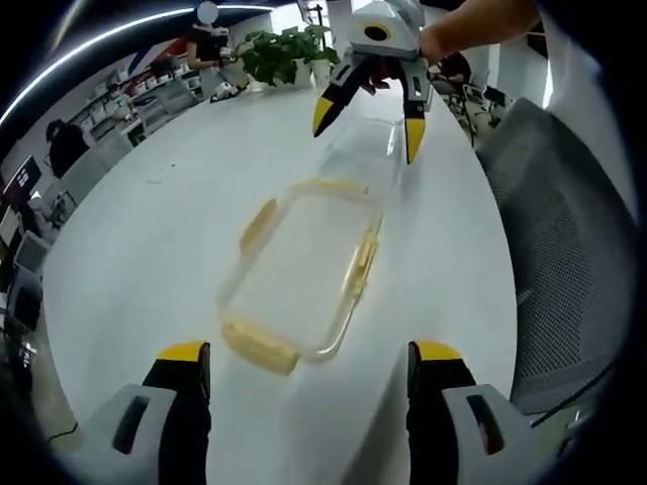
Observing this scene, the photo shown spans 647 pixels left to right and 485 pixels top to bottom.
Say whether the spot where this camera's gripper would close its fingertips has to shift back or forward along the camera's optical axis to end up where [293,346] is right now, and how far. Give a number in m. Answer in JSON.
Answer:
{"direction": "forward", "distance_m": 0.023}

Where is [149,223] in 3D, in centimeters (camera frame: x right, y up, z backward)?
(-26.4, 3.2, -25.7)

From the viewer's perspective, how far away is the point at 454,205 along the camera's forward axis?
22.0 centimetres

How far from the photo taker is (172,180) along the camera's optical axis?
1.064ft

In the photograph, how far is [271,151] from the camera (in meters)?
0.33

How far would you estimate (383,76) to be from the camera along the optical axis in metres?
0.21

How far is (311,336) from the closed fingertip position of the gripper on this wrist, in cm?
3.2

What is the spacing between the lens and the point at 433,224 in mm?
204

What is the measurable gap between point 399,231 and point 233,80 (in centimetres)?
105.8

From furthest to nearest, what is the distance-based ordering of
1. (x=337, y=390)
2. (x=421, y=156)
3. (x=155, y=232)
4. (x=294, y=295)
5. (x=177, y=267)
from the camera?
(x=421, y=156), (x=155, y=232), (x=177, y=267), (x=294, y=295), (x=337, y=390)

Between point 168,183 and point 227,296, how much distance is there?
0.977 feet

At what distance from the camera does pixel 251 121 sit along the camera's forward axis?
448 millimetres

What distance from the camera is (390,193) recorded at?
238 mm

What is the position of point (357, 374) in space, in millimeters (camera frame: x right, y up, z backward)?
(28, -92, -130)

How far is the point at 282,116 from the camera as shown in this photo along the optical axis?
44.1cm

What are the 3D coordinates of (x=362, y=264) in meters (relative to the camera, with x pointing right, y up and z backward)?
(0.031, -0.014, -0.151)

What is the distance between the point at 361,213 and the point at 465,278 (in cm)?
12.5

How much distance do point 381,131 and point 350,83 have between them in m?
0.17

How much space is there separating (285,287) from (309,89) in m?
0.73

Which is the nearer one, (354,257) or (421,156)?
(354,257)

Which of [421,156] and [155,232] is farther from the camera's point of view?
[421,156]

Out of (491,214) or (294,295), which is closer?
(294,295)

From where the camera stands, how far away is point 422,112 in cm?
17.5

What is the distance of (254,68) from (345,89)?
63.1cm

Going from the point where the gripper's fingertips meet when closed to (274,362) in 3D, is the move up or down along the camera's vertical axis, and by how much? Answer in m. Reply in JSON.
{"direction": "down", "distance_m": 0.037}

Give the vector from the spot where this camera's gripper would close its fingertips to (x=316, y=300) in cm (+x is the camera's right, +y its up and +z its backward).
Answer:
(0.1, 0.5, -4.4)

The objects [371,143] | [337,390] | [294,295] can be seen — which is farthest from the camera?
[371,143]
